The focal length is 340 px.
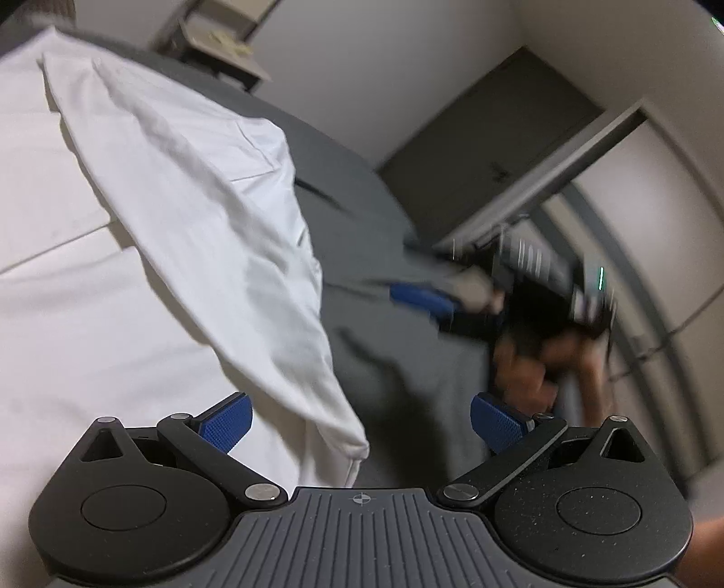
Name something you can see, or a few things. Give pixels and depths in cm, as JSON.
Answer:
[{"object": "white garment", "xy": [204, 217], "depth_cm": 24.4}, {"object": "dark door", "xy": [497, 150], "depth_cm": 202.2}, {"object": "grey bedsheet", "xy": [384, 361], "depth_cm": 35.7}]

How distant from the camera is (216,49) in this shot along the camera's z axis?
892 millimetres

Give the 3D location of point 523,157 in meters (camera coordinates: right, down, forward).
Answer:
(1.106, -1.076, 1.924)

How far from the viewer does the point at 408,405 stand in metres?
0.333

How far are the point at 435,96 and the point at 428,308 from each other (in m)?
2.483

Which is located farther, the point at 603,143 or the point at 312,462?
the point at 603,143

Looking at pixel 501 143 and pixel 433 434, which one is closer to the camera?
pixel 433 434

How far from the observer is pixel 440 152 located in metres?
2.263

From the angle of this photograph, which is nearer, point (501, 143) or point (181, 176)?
point (181, 176)

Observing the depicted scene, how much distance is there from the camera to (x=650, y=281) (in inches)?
53.42

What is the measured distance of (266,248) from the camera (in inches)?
10.86

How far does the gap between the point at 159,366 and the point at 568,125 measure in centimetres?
257.5

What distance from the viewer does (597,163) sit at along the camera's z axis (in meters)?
1.488

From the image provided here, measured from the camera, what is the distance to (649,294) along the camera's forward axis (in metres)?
1.365

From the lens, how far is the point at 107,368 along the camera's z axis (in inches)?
5.15

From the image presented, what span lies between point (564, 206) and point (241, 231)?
6.239ft

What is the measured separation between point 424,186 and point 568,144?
1.122 meters

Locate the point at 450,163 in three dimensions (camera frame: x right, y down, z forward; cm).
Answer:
(64.6, -110.5, 222.4)
